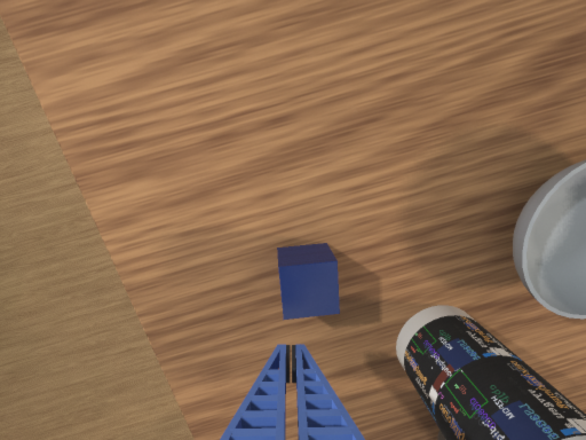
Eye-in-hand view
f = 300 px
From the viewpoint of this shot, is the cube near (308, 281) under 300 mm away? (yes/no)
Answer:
yes
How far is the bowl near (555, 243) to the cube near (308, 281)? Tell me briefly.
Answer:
That's roughly 198 mm.
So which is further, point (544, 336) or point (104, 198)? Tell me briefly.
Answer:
Point (544, 336), by depth.
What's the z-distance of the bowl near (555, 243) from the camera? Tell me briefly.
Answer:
229 mm, roughly.
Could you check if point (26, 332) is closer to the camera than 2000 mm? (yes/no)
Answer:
yes
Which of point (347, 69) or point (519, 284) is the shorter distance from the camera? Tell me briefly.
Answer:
That's point (347, 69).
